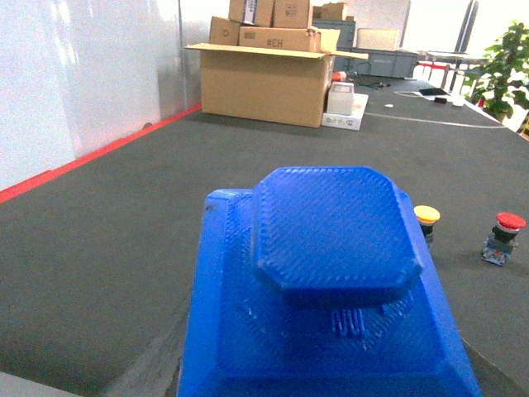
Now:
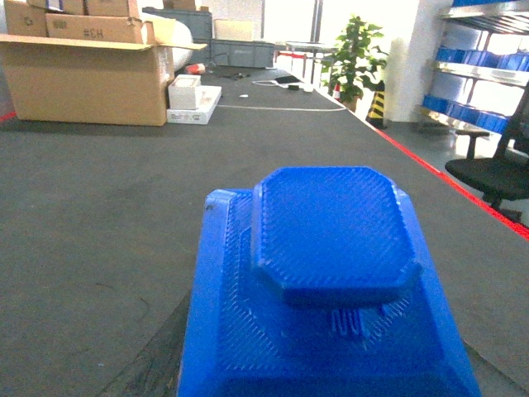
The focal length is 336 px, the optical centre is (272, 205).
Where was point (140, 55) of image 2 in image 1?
[312, 62]
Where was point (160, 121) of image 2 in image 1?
[317, 124]
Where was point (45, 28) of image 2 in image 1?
[238, 38]
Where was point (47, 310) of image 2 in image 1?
hidden
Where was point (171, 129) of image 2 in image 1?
[326, 131]
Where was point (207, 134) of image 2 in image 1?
[360, 140]
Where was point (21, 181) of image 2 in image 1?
[215, 163]
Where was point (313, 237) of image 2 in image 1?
moved
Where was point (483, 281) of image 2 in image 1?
out of view
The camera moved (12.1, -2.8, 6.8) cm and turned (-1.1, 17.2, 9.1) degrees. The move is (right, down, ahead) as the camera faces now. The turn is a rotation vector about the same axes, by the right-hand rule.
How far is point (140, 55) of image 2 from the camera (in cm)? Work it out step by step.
Match in image 1: (312, 62)
Lens distortion: small
Without the rotation = (312, 62) rotated by (1.1, -17.2, -9.1) degrees = (186, 55)
Disparity in x = 186 - 140 = 46 px
Pixels from centre = 186 - 272 = -86 px
Depth = (focal length * move right - pixels from centre * move ahead) / disparity = (336 * 12.1 - (-86) * 6.8) / 46 = (4065.6 - (-584.8)) / 46 = 4650.4 / 46 = 101.1 cm
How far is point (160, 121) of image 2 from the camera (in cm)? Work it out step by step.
Match in image 1: (317, 124)
Lens distortion: small
Without the rotation = (317, 124) rotated by (1.1, -17.2, -9.1) degrees = (201, 118)
Disparity in x = 201 - 160 = 41 px
Pixels from centre = 201 - 272 = -71 px
Depth = (focal length * move right - pixels from centre * move ahead) / disparity = (336 * 12.1 - (-71) * 6.8) / 41 = (4065.6 - (-482.8)) / 41 = 4548.4 / 41 = 110.9 cm
